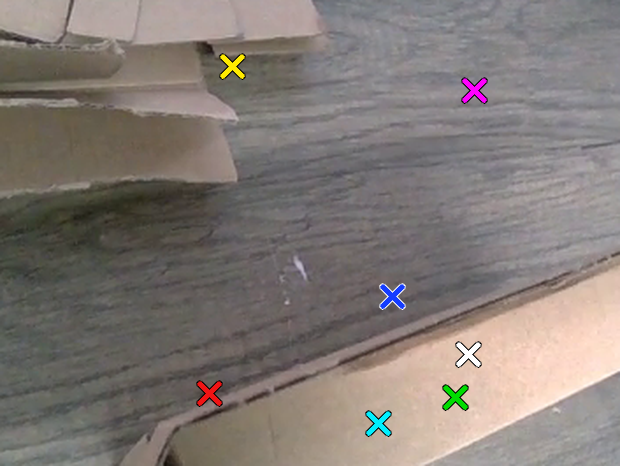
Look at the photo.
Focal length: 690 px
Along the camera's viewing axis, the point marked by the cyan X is 15 cm out.
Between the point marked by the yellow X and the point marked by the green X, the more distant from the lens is the point marked by the yellow X.
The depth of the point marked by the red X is 28 cm.
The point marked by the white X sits 17 cm from the camera.
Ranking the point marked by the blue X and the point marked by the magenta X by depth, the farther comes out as the point marked by the magenta X.
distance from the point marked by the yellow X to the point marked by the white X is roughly 22 cm
